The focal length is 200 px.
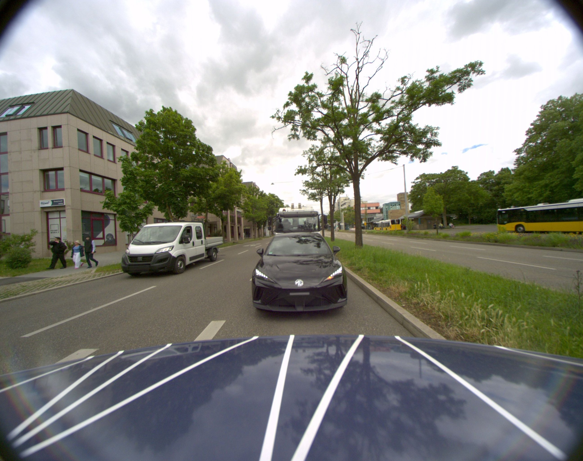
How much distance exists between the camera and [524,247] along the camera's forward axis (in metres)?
13.3

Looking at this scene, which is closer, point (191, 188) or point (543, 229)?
point (191, 188)

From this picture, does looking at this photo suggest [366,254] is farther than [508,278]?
Yes

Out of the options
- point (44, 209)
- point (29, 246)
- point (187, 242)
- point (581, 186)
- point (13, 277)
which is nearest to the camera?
point (187, 242)

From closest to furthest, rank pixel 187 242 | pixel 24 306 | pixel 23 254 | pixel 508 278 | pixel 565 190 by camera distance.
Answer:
pixel 24 306, pixel 508 278, pixel 187 242, pixel 23 254, pixel 565 190

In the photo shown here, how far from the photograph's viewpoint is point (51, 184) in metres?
18.4

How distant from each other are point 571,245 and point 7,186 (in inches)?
1704

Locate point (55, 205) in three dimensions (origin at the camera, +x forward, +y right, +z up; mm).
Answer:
(15760, -18237, 2090)

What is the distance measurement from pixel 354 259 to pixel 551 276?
5919mm

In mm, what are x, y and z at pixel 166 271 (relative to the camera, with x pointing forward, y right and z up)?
(7622, -4690, -1427)

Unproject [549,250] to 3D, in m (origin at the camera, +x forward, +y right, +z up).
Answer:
(11.86, 14.90, -1.05)

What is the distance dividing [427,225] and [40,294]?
5880 centimetres

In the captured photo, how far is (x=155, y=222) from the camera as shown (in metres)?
24.6

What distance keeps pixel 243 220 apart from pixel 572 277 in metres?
44.0

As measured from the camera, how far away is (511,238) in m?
14.7

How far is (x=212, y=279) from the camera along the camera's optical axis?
757 cm

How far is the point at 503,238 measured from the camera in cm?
1499

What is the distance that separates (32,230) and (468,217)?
293ft

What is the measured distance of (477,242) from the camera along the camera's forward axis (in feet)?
56.1

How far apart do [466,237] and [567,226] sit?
9268 millimetres

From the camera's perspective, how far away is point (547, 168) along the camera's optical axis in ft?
80.3

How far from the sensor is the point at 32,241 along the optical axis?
12.8 m
